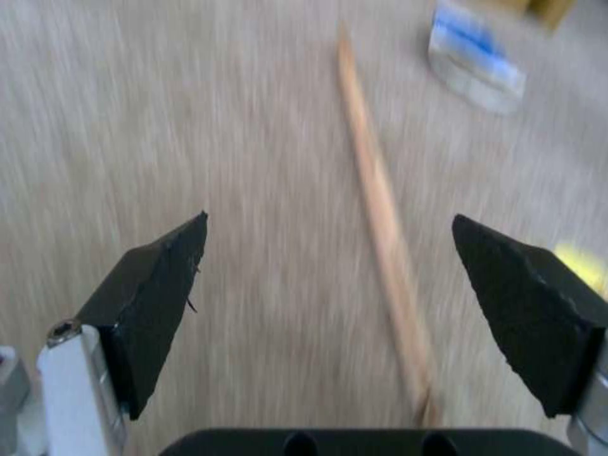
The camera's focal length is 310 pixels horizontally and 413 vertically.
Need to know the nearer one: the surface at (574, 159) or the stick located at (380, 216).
the stick located at (380, 216)

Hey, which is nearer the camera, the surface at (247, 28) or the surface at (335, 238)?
the surface at (335, 238)

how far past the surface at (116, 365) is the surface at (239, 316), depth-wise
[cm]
~11.2 centimetres

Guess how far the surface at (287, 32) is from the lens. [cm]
~35.7 centimetres

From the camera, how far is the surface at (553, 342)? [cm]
~7.8 centimetres

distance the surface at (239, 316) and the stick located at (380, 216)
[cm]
~12.2 centimetres

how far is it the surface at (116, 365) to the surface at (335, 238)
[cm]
~17.7 centimetres

